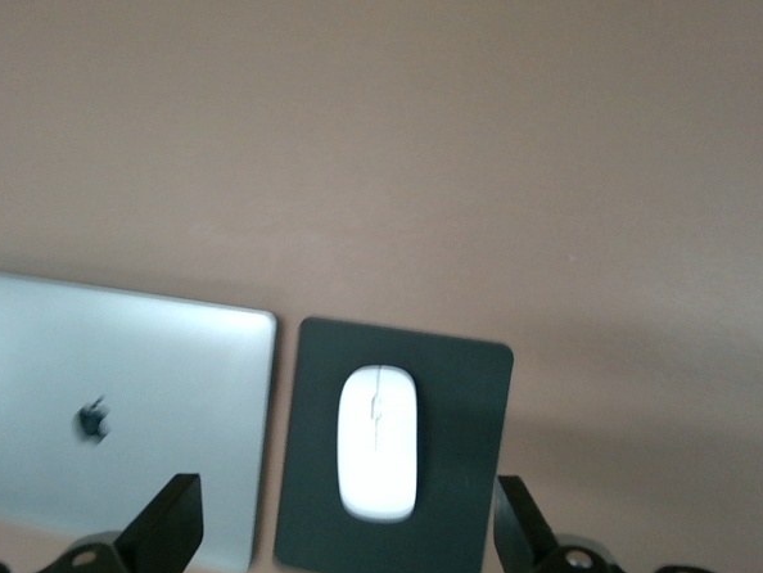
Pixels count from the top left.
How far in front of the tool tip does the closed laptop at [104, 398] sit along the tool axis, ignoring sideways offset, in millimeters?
240 millimeters ahead.
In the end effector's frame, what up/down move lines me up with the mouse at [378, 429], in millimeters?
Move 38 millimeters down.
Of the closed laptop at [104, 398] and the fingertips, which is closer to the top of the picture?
The closed laptop at [104, 398] is closer to the top edge than the fingertips.
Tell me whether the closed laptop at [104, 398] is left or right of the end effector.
Left!
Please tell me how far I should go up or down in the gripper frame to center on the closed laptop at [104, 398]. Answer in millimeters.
It's 29 millimeters down in the gripper's frame.
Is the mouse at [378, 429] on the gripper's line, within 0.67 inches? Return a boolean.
false
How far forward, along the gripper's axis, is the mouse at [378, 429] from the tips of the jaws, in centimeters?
Looks like 19 centimeters.
